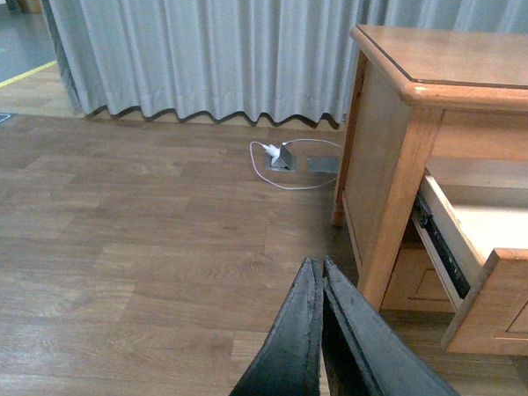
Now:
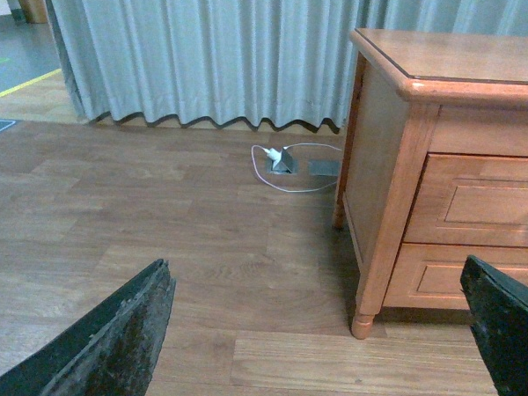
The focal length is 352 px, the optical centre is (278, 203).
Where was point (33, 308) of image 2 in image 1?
[28, 308]
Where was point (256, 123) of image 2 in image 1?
[255, 118]
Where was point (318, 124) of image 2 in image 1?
[317, 119]
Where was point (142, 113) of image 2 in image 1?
[139, 108]
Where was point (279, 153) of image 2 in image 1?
[278, 149]
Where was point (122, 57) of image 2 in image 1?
[119, 50]
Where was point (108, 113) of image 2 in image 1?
[105, 107]
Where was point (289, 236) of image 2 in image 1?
[287, 234]
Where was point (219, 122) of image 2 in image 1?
[217, 117]
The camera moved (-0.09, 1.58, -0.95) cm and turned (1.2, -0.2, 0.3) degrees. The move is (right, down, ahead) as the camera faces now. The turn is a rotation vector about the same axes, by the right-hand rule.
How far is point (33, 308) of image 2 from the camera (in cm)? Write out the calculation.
Same point in image 1: (28, 308)
Lens distortion: small
Without the rotation = (28, 308) rotated by (-1.2, 0.2, -0.3) degrees = (29, 317)
Shift in y = 317 - 308 = 9 px, too small to triangulate
Estimated depth: about 74.2 cm
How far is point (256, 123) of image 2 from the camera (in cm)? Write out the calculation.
Same point in image 1: (255, 118)
Lens distortion: small
Without the rotation = (255, 118) rotated by (-1.2, 0.2, -0.3) degrees = (256, 126)
Shift in y = 126 - 123 = 3 px, too small to triangulate
Estimated depth: about 154.9 cm
